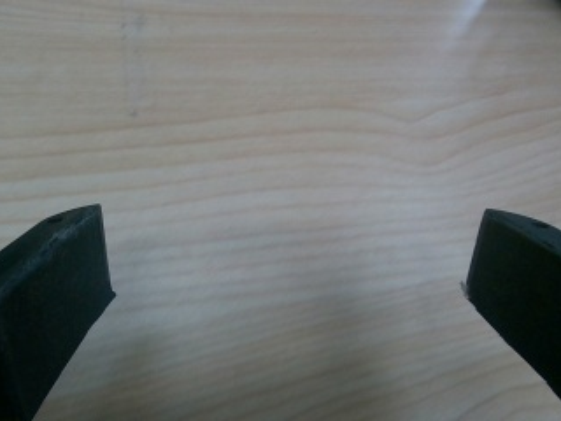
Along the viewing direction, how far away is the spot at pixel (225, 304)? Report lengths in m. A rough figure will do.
0.12 m

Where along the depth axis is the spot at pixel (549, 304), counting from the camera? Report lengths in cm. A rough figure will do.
8 cm

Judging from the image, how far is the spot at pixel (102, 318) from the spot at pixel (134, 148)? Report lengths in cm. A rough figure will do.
7 cm

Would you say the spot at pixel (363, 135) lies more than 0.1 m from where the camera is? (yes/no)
Yes

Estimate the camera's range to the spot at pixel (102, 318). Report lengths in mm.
112 mm

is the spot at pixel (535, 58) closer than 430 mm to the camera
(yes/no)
Yes

